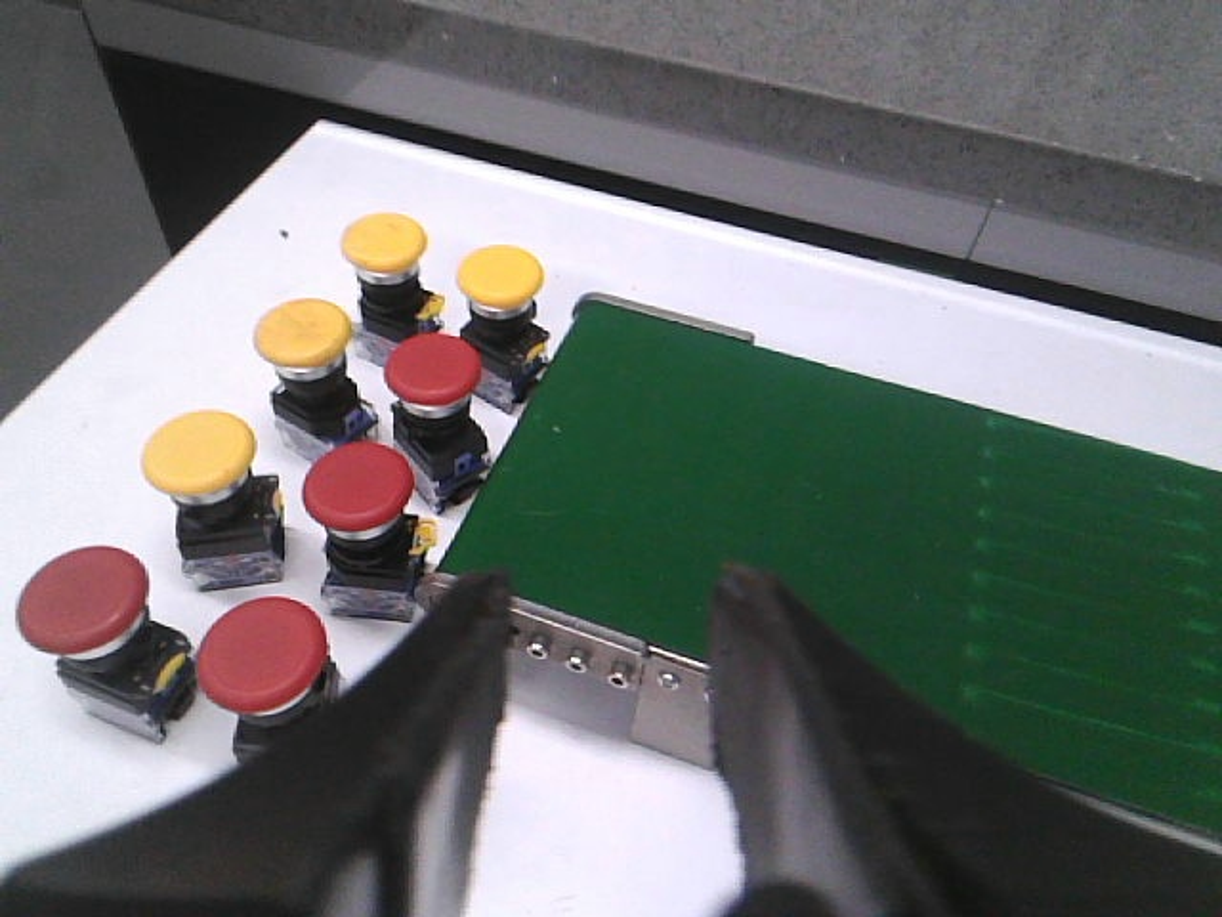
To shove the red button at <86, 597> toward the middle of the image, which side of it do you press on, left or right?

Left

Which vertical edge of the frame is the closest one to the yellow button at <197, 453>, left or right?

Left

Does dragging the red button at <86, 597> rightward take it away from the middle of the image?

No

